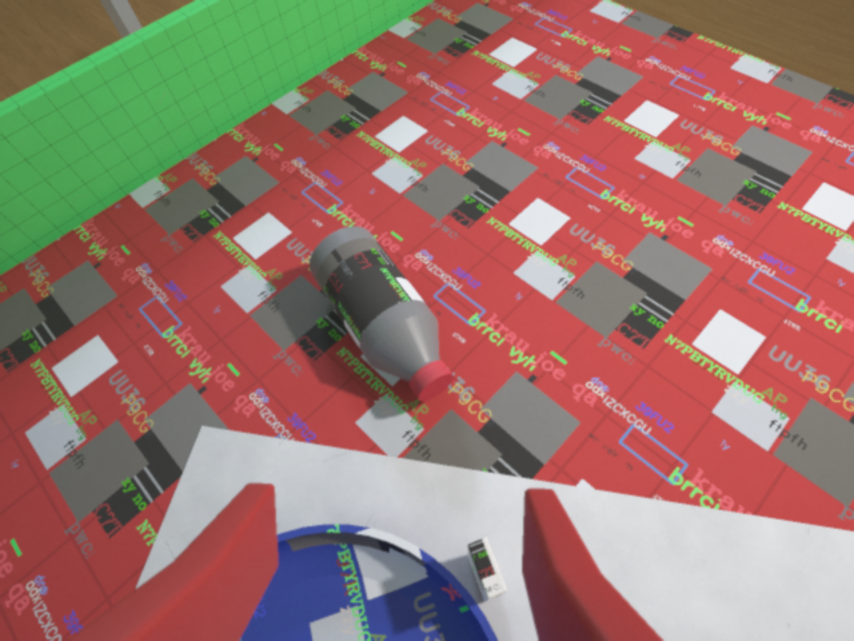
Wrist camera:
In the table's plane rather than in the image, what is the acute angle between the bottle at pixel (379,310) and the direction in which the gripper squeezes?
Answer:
Around 56°
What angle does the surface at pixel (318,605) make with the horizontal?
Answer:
Around 0°
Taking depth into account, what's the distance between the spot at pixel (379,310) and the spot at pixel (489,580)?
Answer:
Around 7 in
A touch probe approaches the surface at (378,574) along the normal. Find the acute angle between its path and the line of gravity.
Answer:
Around 26°
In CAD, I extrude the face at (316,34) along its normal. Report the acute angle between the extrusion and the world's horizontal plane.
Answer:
Around 0°
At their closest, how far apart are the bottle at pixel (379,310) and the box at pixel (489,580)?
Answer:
Around 4 in
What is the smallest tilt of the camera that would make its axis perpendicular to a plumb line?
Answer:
Around 60°
